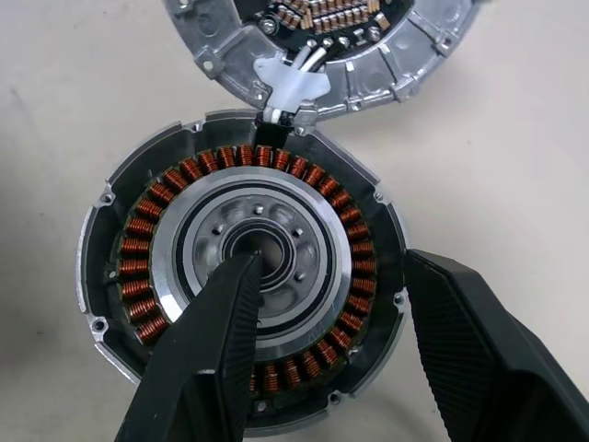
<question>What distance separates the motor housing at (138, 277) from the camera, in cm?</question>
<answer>9.8 cm</answer>
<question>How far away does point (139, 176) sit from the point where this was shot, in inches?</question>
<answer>4.1 in</answer>
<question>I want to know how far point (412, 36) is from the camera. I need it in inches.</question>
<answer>4.2 in</answer>
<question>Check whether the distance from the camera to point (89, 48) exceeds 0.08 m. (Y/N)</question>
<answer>Y</answer>
